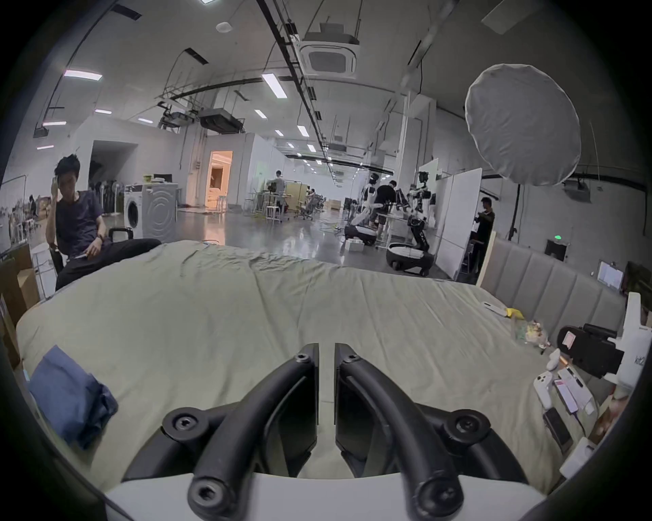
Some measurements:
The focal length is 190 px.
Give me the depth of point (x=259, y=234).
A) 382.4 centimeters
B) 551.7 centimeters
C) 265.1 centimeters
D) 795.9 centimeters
A)
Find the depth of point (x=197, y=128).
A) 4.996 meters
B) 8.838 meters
A)
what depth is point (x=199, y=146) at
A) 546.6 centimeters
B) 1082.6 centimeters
A)
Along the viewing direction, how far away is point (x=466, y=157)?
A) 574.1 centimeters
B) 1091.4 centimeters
A)
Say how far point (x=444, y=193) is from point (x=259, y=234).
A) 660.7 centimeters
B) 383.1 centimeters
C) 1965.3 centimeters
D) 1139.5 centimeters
B)
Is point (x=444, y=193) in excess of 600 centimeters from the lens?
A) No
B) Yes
A)
